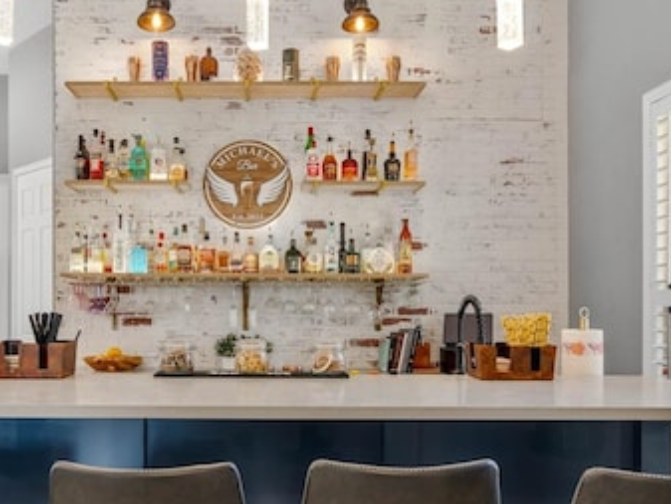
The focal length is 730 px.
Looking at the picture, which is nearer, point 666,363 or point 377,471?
point 377,471

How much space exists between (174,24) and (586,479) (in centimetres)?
356

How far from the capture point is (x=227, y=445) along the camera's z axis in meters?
2.01

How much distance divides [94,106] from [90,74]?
0.19 m

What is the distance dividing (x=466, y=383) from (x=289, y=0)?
3.06 m

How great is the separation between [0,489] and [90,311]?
2.50m

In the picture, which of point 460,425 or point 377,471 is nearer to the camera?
point 377,471

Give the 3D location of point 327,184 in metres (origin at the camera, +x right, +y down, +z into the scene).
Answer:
(-0.06, -0.39, 4.37)

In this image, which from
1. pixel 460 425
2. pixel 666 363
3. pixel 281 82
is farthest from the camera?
pixel 281 82

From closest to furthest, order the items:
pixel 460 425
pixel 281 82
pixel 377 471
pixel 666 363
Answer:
pixel 377 471
pixel 460 425
pixel 666 363
pixel 281 82

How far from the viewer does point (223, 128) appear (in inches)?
177

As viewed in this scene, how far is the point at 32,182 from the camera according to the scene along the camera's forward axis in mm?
5740

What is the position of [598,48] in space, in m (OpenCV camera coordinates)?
(1.45, -1.12, 4.37)

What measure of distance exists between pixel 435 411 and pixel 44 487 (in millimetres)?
1109

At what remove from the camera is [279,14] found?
4572 millimetres

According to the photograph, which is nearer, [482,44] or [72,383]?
[72,383]

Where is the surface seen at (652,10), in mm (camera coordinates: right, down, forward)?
(1503, -1144, 3803)

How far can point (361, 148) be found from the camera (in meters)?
4.58

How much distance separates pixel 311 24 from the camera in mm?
4602

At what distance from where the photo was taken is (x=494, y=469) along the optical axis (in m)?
1.62

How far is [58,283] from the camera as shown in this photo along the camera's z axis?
14.2 ft

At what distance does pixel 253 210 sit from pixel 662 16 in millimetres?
2315

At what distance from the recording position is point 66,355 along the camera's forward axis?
2285 millimetres
